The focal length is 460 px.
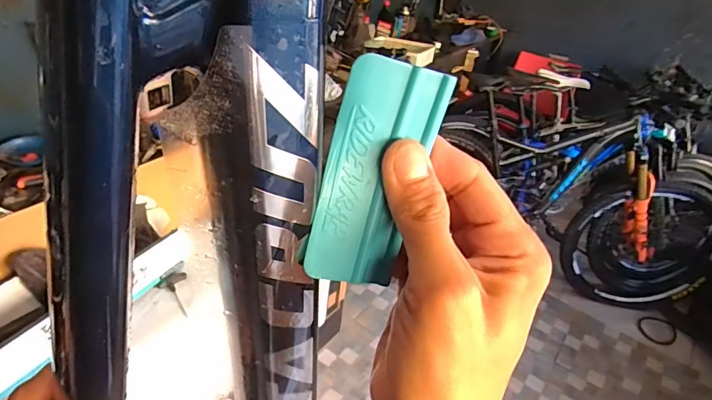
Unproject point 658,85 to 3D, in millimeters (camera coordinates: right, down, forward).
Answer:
(1185, -450, 1797)

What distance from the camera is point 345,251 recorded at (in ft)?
0.678

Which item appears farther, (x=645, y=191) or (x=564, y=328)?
(x=564, y=328)

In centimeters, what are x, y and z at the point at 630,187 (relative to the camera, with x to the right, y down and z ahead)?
(122.2, -5.5, 204.1)

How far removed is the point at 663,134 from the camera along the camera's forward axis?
212.7 cm

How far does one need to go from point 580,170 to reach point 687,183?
0.580 m

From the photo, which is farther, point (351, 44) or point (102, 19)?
point (351, 44)

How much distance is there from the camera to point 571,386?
194.8 cm

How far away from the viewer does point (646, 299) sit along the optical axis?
2295mm

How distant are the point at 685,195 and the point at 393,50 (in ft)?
4.981

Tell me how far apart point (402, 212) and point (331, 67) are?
82.63 inches

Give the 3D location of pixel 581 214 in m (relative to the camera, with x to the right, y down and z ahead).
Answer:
(1.080, 0.068, 2.202)

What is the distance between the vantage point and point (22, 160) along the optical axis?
1294mm

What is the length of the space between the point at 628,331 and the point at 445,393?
2.556 meters

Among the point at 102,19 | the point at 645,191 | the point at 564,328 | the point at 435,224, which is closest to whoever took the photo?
the point at 102,19

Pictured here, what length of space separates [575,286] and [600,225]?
344mm

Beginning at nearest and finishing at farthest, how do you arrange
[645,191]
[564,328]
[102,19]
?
[102,19] → [645,191] → [564,328]

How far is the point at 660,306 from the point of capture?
2.271m

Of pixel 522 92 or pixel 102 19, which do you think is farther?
pixel 522 92

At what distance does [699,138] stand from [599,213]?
757 mm

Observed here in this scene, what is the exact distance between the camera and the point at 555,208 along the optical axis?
2.640m

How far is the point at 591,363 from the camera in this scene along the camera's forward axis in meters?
2.087

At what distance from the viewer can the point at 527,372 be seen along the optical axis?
6.205 feet
